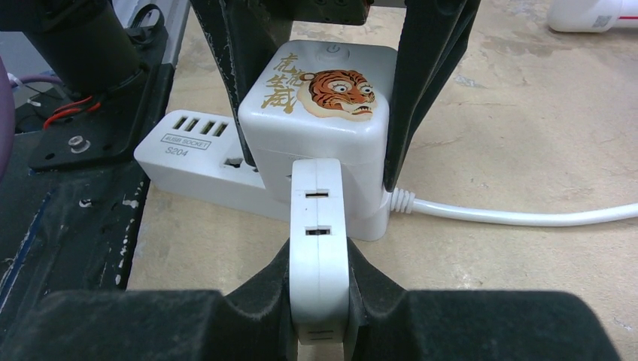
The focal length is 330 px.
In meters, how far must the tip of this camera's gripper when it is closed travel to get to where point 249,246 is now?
0.057

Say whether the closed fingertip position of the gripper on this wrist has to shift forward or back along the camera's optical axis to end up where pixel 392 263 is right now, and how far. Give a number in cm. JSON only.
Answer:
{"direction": "forward", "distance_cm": 2.6}

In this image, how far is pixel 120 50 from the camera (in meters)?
0.259

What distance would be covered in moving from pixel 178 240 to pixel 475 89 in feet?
0.796

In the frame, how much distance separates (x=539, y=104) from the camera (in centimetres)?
24.1

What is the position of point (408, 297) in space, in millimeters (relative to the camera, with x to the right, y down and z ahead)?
(9, 12, 35)

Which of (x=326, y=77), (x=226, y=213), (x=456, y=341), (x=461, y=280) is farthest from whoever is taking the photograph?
(x=226, y=213)

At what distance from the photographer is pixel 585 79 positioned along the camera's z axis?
255 millimetres

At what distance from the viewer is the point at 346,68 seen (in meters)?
0.130

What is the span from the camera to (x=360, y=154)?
11.7 cm

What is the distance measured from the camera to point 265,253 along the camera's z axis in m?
0.183

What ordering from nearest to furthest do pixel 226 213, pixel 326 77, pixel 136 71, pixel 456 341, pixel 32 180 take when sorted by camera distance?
pixel 456 341
pixel 326 77
pixel 226 213
pixel 32 180
pixel 136 71

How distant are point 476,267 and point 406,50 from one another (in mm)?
119

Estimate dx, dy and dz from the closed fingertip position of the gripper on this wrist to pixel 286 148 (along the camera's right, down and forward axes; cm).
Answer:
(-1.3, -4.0, -2.4)

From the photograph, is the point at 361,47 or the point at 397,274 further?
the point at 397,274

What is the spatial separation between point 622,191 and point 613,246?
42 mm

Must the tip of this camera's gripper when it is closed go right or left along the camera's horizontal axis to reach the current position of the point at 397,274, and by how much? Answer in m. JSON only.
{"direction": "right", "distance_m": 0.040}

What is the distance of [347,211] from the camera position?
143mm

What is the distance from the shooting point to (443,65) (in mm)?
116

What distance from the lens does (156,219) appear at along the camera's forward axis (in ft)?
0.669

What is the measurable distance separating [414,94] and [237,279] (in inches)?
5.09

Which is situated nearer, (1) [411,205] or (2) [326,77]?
(2) [326,77]

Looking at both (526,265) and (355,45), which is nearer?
(355,45)

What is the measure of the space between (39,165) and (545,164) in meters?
0.343

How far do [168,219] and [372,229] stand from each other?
12.7 centimetres

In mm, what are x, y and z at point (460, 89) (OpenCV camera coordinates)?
(108, -77, 260)

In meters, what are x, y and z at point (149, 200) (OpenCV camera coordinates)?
(-0.115, 0.010, 0.214)
